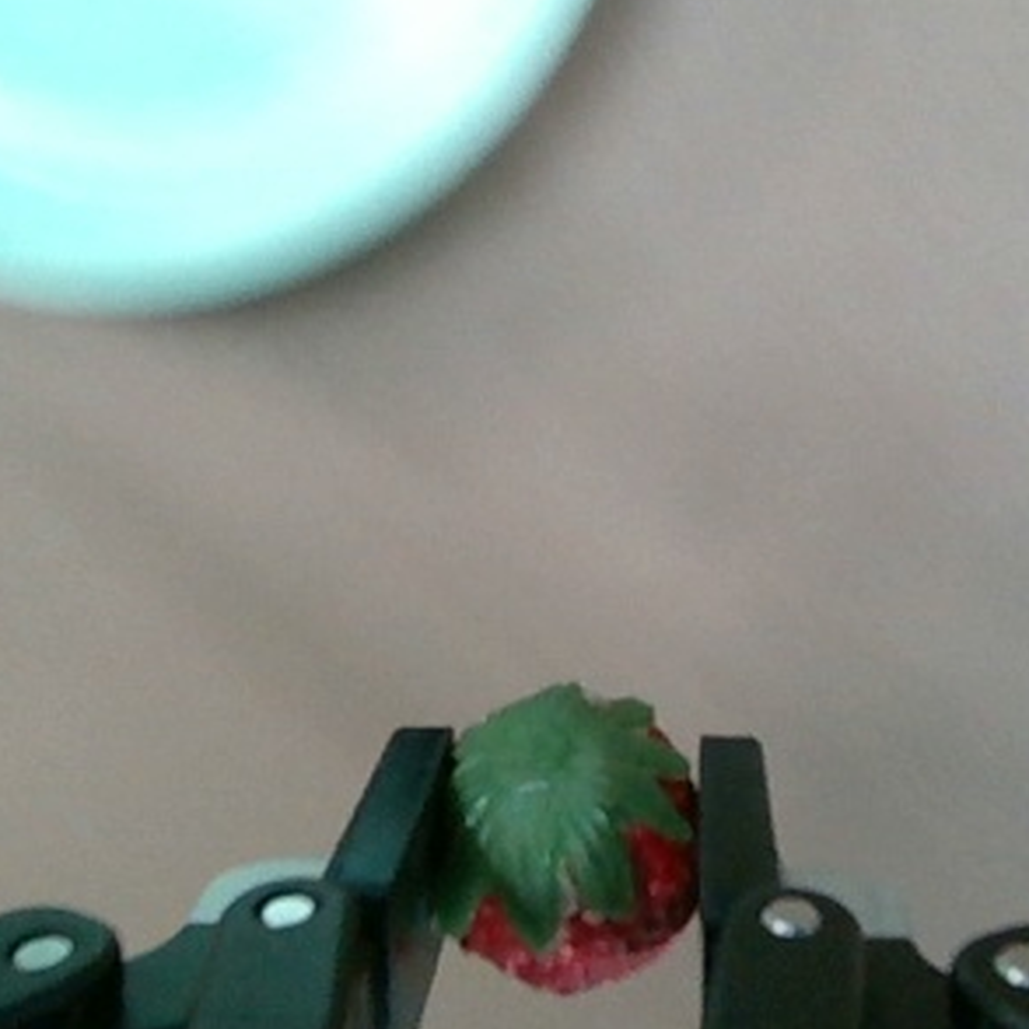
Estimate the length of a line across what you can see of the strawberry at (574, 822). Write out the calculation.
Actual size ≈ 3.2 cm
Opposite edges: (554, 992), (591, 689)
Size in pixels = sqrt((591 - 554)^2 + (992 - 689)^2) = 305 px
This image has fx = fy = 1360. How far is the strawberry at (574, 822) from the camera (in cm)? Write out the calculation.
Depth = focal length * actual size / size in pixels = 1360 * 3.2 / 305 = 14.3 cm
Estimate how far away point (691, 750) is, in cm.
27.3
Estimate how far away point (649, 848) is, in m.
0.139
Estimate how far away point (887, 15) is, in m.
0.243
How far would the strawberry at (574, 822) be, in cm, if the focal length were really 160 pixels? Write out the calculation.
Depth = focal length * actual size / size in pixels = 160 * 3.2 / 305 = 1.7 cm
